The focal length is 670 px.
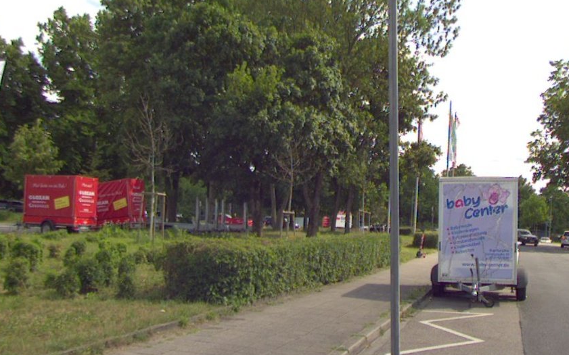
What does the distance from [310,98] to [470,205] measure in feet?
67.4

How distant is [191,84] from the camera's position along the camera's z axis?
31161mm

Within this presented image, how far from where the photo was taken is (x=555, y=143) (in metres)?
67.9

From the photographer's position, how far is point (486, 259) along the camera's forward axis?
1346cm

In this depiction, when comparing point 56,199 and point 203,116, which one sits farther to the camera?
point 203,116

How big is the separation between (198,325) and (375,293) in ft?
19.5

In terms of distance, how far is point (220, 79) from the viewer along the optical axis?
3215cm

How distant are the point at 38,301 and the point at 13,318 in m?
1.49

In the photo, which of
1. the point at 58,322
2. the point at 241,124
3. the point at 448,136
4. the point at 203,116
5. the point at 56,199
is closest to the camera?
the point at 58,322

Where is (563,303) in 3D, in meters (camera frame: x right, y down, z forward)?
(5.60, 2.43, 13.28)

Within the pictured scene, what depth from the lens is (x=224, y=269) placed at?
393 inches

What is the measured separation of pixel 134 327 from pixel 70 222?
20066mm

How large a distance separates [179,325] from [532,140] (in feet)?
216

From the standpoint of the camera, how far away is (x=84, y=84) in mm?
72927

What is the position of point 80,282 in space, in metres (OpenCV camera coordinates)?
(-2.90, 1.44, 9.54)

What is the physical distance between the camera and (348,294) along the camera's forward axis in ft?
42.8

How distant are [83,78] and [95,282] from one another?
7378cm

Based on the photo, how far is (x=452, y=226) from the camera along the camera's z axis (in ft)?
45.0

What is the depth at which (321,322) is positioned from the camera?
917cm

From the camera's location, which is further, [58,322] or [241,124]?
[241,124]

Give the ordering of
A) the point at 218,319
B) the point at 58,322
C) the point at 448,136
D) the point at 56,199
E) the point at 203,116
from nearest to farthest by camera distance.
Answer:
the point at 58,322 → the point at 218,319 → the point at 56,199 → the point at 203,116 → the point at 448,136

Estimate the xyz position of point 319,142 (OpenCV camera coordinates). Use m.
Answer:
(1.59, -1.51, 30.47)

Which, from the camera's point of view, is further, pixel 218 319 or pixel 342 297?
pixel 342 297
